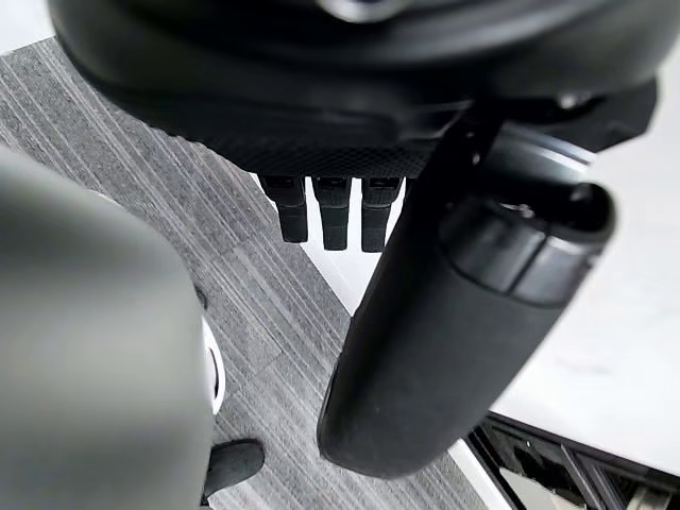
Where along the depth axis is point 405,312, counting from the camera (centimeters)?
Roughly 4.3 cm

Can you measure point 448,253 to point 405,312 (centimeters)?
Roughly 1.0 cm

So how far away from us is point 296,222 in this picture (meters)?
Roughly 0.155 m

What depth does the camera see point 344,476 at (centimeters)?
Roughly 61.3 cm

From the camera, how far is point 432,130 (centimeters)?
Roughly 5.2 cm

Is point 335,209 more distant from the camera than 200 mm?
No

